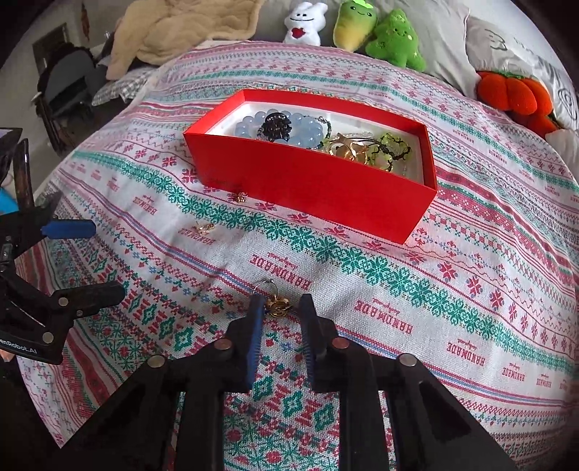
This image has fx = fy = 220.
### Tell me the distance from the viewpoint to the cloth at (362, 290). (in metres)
about 0.126 m

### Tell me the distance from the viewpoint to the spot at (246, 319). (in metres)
about 0.095 m

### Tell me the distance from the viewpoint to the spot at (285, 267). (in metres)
about 0.139 m

